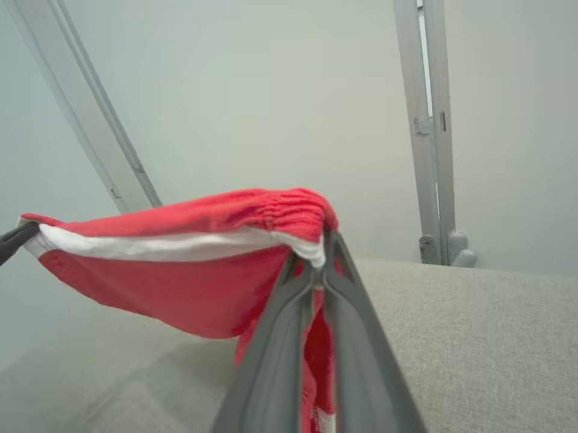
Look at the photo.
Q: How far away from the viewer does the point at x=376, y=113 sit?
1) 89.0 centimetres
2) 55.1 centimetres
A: 2
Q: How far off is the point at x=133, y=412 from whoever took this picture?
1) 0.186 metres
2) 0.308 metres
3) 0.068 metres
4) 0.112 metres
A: 2
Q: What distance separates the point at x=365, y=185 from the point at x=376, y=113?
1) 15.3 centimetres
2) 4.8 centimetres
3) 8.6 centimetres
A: 1
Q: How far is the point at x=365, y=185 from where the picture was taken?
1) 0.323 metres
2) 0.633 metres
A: 2
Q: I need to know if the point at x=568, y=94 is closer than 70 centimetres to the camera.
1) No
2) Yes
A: 2
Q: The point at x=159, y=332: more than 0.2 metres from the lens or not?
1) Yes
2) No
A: 1
